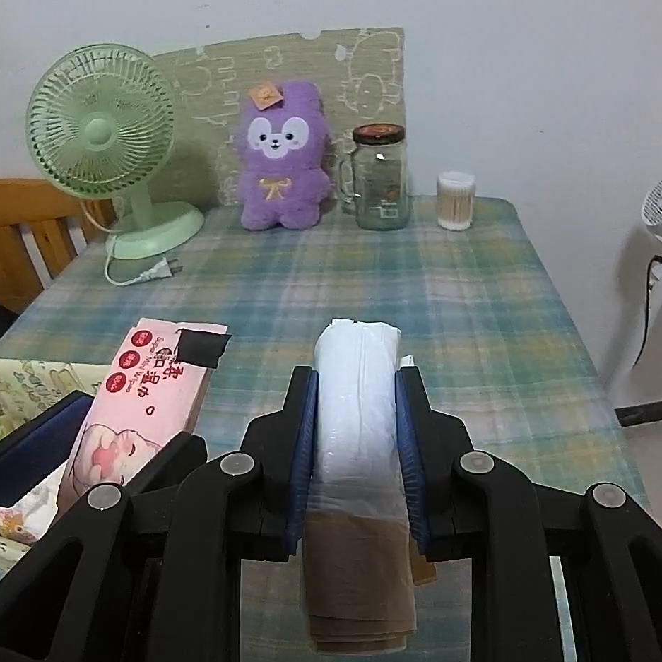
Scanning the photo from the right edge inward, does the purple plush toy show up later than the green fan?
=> No
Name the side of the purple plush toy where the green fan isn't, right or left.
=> Right
